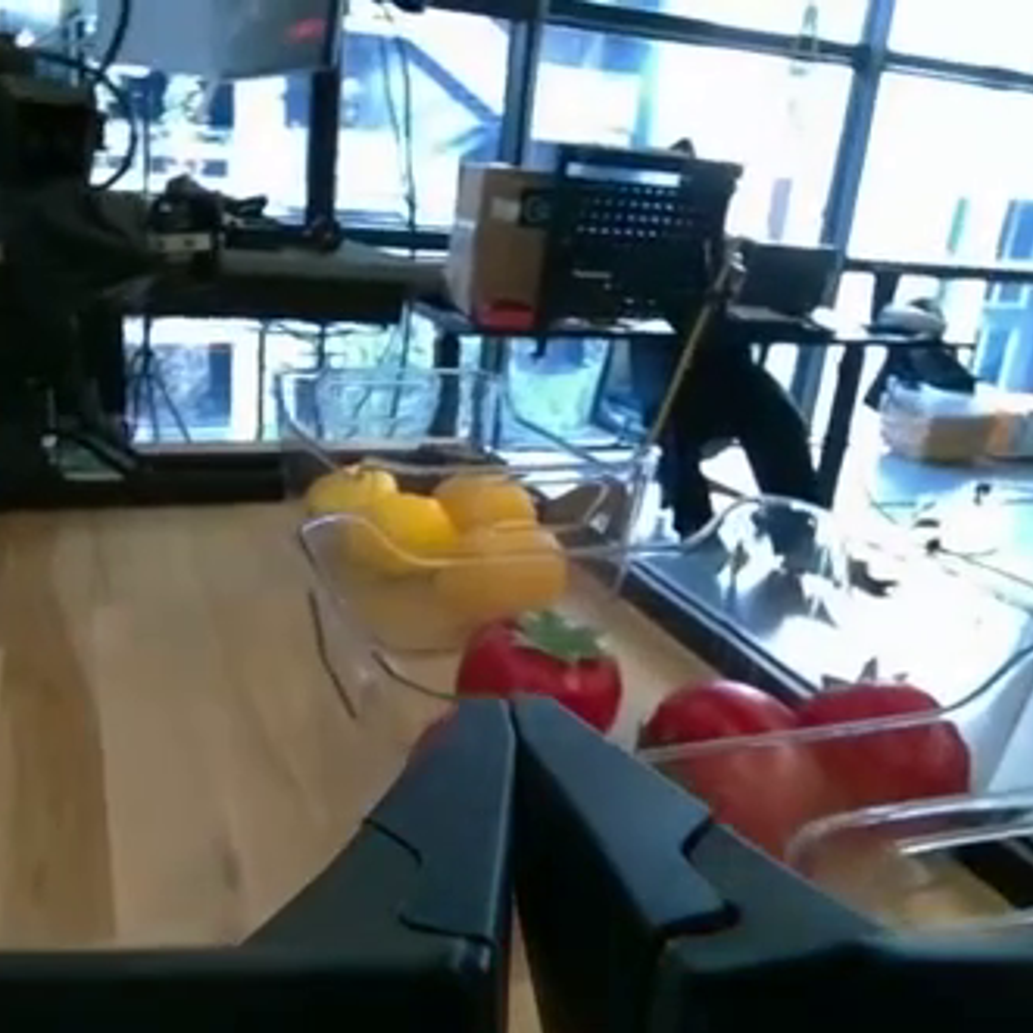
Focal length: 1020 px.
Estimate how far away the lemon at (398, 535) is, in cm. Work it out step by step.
Actual size ≈ 6.1 cm
Edge pixels: (347, 535), (454, 535)
Size in the image = 454 - 347 = 107 px
Distance = focal length · actual size / size in the image = 1020 · 6.1 / 107 = 58.1 cm
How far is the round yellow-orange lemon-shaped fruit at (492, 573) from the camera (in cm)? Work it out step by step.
Actual size ≈ 7.1 cm
Edge pixels: (439, 586), (563, 556)
Size in the image = √((563 - 439)² + (586 - 556)²) = 128 px
Distance = focal length · actual size / size in the image = 1020 · 7.1 / 128 = 56.6 cm
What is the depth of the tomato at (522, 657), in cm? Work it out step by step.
Actual size ≈ 6.4 cm
Edge pixels: (468, 643), (618, 683)
Size in the image = √((618 - 468)² + (683 - 643)²) = 155 px
Distance = focal length · actual size / size in the image = 1020 · 6.4 / 155 = 42.1 cm
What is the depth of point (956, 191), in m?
4.714
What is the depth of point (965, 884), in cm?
38.6
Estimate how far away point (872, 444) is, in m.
4.894
